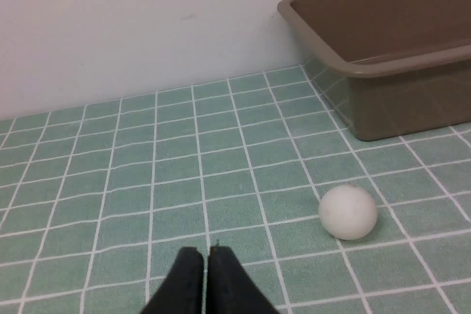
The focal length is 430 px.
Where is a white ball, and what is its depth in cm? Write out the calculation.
Pixel: (348, 206)
Opposite edges: (348, 184), (348, 239)
Apparent size = 239 - 184 = 55 px
True size ≈ 4.0 cm
Distance = focal length × true size / apparent size = 430 × 4.0 / 55 = 31.3 cm
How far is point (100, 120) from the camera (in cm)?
52.3
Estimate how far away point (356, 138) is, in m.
0.41
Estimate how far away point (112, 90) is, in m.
0.56
